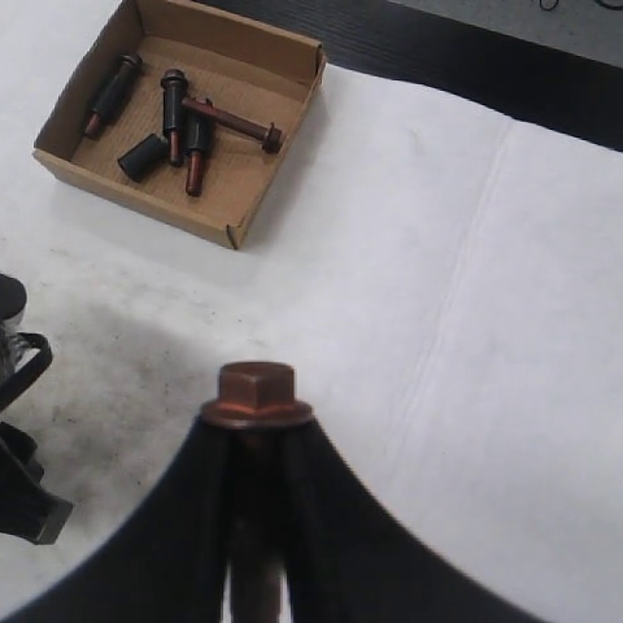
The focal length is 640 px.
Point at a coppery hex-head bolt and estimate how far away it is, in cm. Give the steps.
Position in the image: (109, 100)
Edge pixels: (91, 136), (133, 53)
Span in the image = sqrt((133 - 91)**2 + (136 - 53)**2) = 93 px
Actual span ~ 7.3 cm
Distance from the camera = focal length * actual span / span in the image = 640 * 7.3 / 93 = 50.2 cm
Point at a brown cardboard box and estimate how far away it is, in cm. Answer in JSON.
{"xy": [260, 72], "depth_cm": 48.8}
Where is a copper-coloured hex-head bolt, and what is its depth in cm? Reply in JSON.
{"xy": [257, 390], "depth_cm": 10.9}
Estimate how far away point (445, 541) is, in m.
0.374
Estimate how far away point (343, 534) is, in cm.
7.8
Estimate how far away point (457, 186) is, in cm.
44.6
